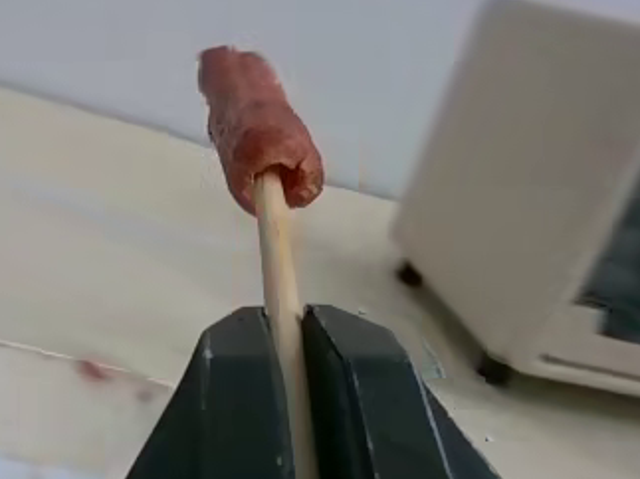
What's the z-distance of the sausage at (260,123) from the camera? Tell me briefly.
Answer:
Maybe 0.133 m.
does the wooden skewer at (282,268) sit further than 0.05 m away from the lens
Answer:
Yes
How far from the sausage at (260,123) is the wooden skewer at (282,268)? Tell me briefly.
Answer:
0.037 m or so.
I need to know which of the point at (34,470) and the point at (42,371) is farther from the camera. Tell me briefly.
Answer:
The more distant is the point at (42,371).
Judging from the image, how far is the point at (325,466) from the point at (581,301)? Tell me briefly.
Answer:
The distance is about 0.355 m.
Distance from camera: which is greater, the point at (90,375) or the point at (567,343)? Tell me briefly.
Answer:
The point at (567,343), by depth.
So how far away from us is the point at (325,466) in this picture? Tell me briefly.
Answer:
The point at (325,466) sits about 0.072 m away.
